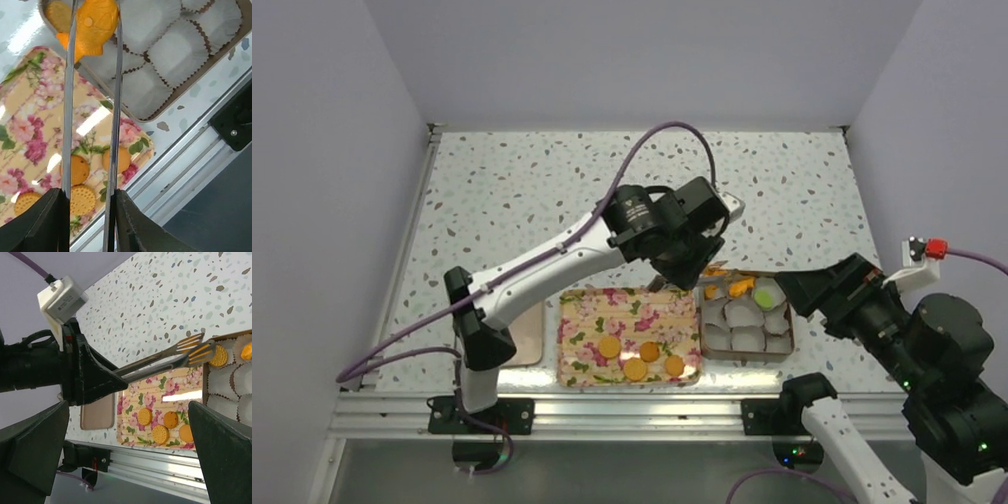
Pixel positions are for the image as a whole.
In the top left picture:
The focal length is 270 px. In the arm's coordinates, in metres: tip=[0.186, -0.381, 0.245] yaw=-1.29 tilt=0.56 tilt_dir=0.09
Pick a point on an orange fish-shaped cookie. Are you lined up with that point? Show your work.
Orange fish-shaped cookie: pixel (94, 21)
Spot straight below the gripper: (74, 118)
Gap right in the image ≈ 0.012 m
Gap up in the image ≈ 0.098 m
Image right, in the arm's axes = (cos(yaw), sin(yaw)) = (cos(-1.29), sin(-1.29)) = (0.277, -0.961)
Image up, in the arm's axes = (-sin(yaw), cos(yaw)) = (0.961, 0.277)
Move = gap right × image right + gap up × image up = 0.012 × (0.277, -0.961) + 0.098 × (0.961, 0.277) = (0.098, 0.016) m
Goal = tip + move = (0.186, -0.381) + (0.098, 0.016) = (0.284, -0.365) m
Length of the move = √(0.098² + 0.016²) = 0.099 m
Lined up (within 0.02 m)? 0.099 ≥ 0.02, so no
